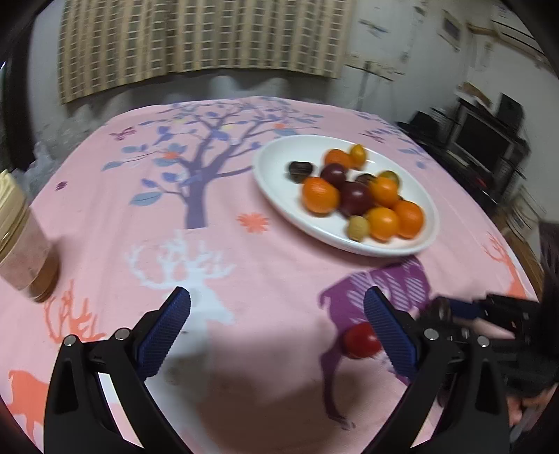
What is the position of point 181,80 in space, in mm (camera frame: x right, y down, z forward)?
(-449, -708, 761)

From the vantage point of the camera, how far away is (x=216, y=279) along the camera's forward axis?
0.174 meters

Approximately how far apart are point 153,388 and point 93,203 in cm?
24.3

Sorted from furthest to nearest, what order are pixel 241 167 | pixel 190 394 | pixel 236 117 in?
pixel 236 117, pixel 241 167, pixel 190 394

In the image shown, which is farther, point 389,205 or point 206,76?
point 206,76

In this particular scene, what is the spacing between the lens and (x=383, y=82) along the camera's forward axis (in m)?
0.934

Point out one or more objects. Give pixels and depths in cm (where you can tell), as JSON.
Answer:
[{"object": "lidded jar", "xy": [21, 244]}, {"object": "red cherry tomato", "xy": [360, 341], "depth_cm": 13.0}, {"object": "pink-clothed table", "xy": [280, 244], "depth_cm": 20.7}]

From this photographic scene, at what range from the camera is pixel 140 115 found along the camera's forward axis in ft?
1.413

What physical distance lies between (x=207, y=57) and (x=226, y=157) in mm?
716

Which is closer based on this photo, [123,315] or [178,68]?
[123,315]

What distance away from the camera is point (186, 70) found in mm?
631

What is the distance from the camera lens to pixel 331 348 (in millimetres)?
144

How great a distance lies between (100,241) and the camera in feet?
0.577

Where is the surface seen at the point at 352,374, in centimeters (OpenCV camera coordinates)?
(5.7, 11.0, 12.9)

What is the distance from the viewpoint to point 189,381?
0.113 meters

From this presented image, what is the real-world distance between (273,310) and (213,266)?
0.065 meters

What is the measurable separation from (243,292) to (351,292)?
3.73 inches

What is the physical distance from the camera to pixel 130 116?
0.428 metres
